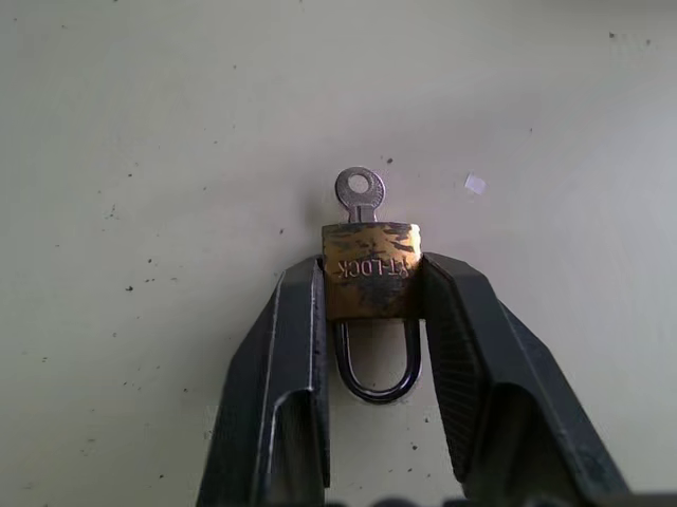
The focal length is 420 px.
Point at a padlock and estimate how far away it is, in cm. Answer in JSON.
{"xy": [372, 258], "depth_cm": 9.3}
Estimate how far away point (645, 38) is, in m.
0.138
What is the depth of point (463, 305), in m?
0.072
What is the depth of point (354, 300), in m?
0.092
